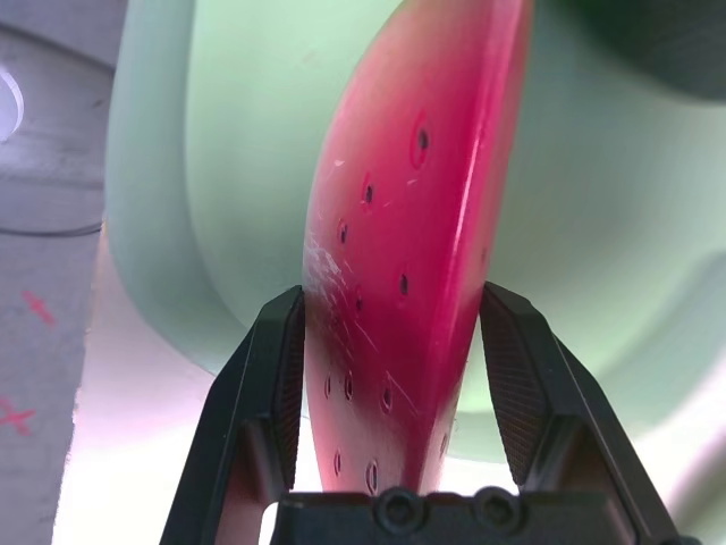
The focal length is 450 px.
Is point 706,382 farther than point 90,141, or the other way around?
point 90,141

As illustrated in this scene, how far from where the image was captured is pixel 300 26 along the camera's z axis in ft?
0.430

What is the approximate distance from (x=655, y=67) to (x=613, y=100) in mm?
12

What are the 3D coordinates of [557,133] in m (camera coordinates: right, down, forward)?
(0.061, -0.042, 0.135)

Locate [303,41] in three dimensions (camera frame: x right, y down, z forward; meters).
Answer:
(-0.016, -0.068, 0.132)

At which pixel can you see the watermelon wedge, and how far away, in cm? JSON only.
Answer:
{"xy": [397, 261], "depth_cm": 9.8}

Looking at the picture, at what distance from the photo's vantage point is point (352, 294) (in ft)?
0.384

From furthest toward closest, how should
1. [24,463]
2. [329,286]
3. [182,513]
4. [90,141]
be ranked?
[24,463]
[90,141]
[329,286]
[182,513]

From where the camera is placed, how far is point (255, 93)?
0.446 ft

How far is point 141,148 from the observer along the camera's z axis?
0.141m

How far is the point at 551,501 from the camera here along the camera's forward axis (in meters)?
0.066

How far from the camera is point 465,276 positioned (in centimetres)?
8.6

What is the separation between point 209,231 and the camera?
14.7 centimetres

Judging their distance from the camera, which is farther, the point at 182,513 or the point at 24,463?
the point at 24,463

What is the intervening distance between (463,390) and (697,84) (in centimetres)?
11.3

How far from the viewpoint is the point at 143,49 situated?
0.133 meters

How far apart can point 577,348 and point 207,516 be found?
126 mm

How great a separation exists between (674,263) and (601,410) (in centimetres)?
8.1
